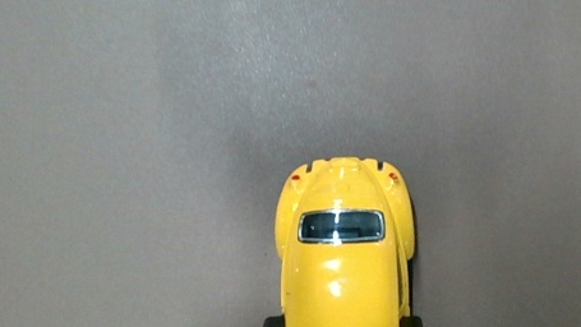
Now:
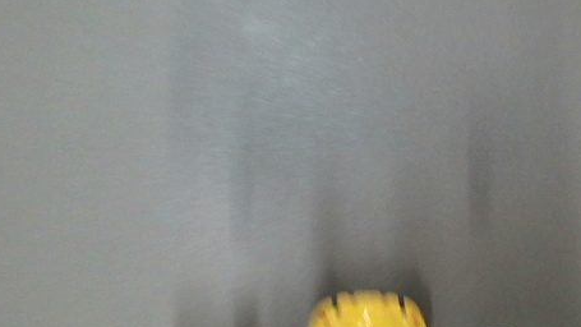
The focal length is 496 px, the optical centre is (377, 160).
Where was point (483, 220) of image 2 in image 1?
out of view
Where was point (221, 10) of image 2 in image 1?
out of view
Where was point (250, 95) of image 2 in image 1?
out of view
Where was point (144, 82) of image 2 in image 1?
out of view
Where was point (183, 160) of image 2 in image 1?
out of view
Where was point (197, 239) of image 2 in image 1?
out of view
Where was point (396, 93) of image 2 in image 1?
out of view
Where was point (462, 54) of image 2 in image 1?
out of view
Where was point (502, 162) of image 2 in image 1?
out of view
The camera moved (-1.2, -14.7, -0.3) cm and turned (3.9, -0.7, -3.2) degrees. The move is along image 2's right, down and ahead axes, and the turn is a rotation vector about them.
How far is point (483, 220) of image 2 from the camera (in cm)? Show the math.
In image 1: out of view, so can't triangulate
Estimated depth ≈ 19.5 cm
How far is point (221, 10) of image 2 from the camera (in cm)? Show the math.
In image 1: out of view, so can't triangulate
Estimated depth ≈ 19.6 cm
